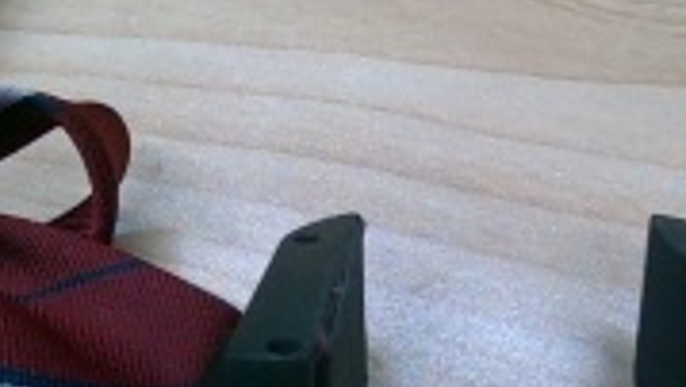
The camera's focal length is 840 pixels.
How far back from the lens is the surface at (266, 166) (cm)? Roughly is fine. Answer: 13 centimeters
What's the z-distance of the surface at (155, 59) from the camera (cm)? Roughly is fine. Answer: 15 centimeters
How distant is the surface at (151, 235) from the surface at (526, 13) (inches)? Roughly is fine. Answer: 3 inches
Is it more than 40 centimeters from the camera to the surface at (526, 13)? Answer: no
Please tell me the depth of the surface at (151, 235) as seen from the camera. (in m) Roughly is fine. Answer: 0.13 meters
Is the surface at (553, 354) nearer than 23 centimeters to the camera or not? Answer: yes
